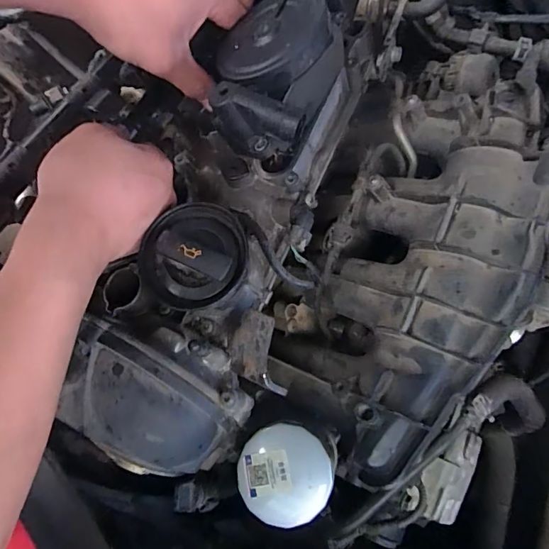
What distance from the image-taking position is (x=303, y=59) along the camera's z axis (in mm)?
306

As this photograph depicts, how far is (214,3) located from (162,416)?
0.309 meters

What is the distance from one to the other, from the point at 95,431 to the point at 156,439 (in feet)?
0.154

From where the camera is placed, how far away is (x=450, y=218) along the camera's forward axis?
1.168 feet

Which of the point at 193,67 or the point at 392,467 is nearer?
the point at 392,467

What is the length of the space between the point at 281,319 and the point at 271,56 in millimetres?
215

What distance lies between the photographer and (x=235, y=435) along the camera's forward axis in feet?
1.189

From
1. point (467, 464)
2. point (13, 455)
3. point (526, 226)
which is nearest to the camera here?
point (13, 455)

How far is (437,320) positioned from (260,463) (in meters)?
0.173

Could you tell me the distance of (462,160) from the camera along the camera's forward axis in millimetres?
377

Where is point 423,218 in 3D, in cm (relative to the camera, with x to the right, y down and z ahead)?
(12.9, -4.9, 38.1)

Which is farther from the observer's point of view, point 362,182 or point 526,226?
point 362,182

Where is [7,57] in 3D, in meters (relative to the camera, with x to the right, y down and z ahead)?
(-0.338, -0.275, 0.557)

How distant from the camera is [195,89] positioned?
36.8cm

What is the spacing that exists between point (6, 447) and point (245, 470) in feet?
0.570

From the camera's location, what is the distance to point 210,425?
337mm

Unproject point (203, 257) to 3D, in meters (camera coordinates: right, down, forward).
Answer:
(-0.053, -0.013, 0.326)

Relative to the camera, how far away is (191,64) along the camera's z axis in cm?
35.3

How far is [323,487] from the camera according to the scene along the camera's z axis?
325mm

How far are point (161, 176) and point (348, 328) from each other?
0.741 feet

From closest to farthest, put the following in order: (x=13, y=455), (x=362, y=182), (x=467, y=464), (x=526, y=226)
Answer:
(x=13, y=455) → (x=526, y=226) → (x=362, y=182) → (x=467, y=464)

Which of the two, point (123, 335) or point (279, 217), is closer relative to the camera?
point (123, 335)

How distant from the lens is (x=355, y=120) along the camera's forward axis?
1.565 ft
